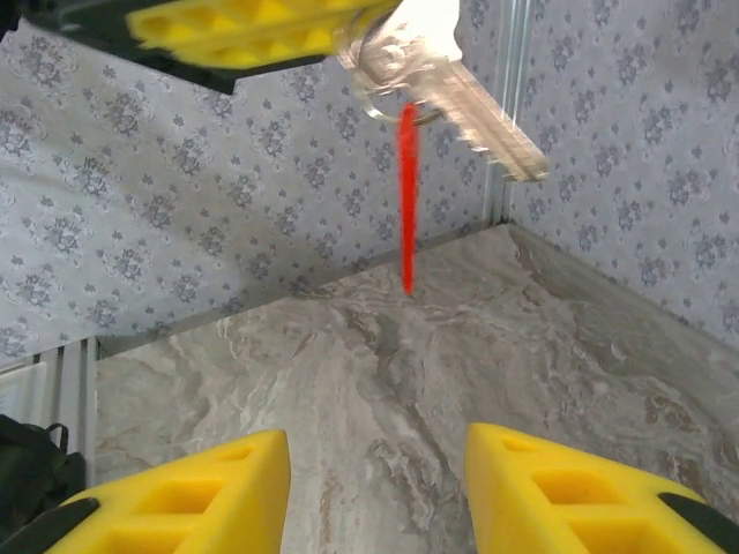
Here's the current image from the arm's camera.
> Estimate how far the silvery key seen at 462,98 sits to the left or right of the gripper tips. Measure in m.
Right by 0.017 m
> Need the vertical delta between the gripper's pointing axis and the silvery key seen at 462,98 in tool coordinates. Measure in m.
Up by 0.066 m
